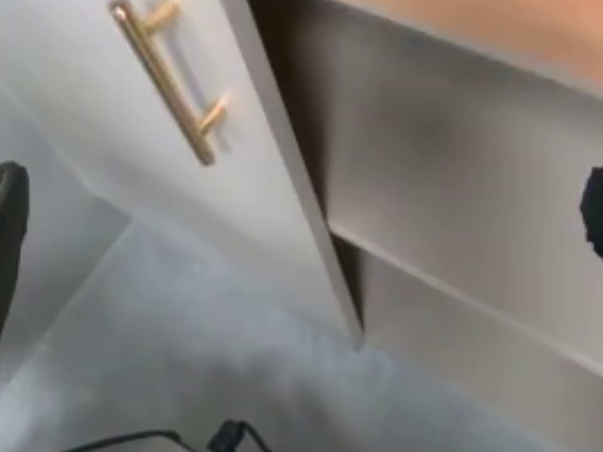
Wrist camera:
Query: Can you tell how far point [100, 263] is from the camera?
Result: 42.9 inches
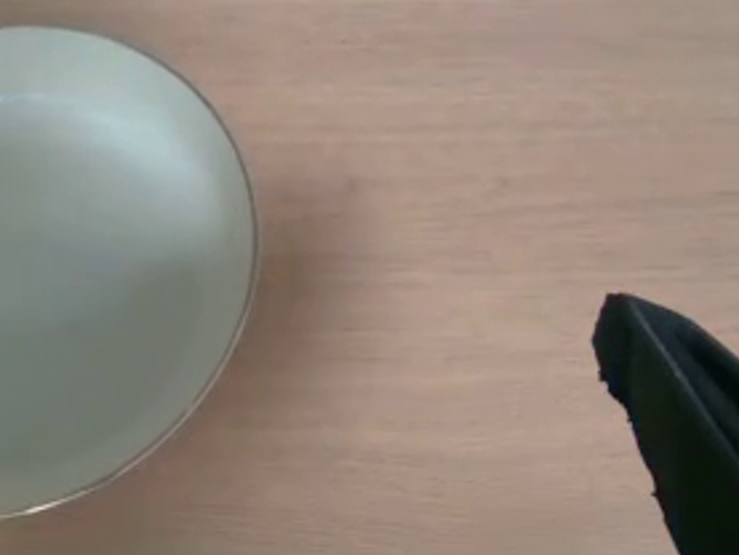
Query: Can you tell how far point [313, 334] is from the camera?
Result: 9.7 inches
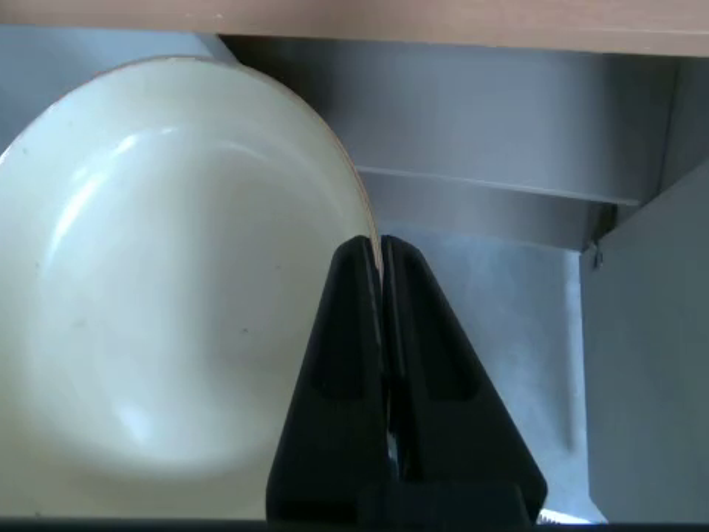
Query: Can you tell how far point [671, 460] is from the camera?
Result: 16.2 inches
